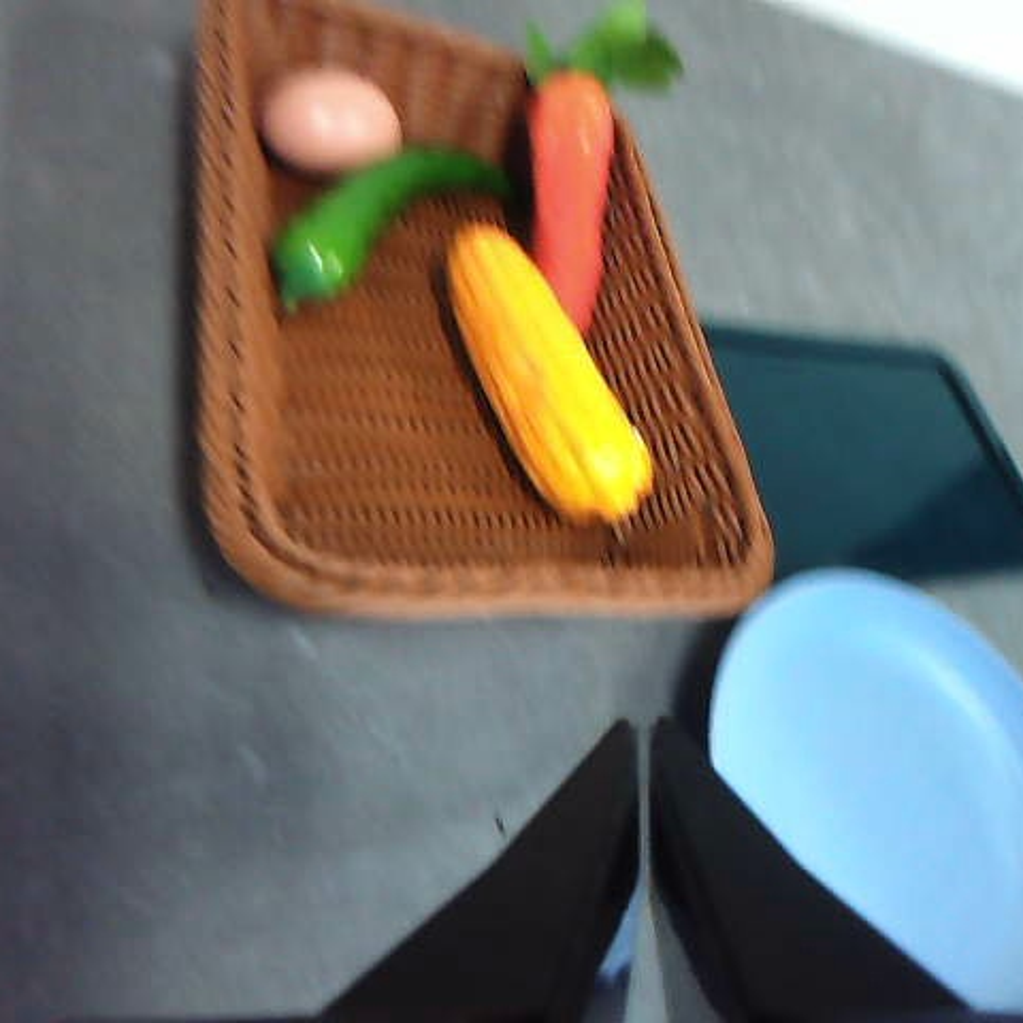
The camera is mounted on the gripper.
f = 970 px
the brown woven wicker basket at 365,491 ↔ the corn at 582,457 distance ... 8 cm
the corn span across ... 4 cm
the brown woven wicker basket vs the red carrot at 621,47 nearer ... the brown woven wicker basket
